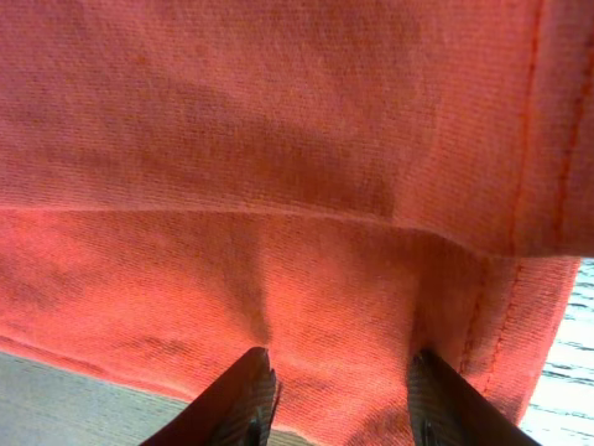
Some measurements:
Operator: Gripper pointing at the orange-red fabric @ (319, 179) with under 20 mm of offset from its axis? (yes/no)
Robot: No.
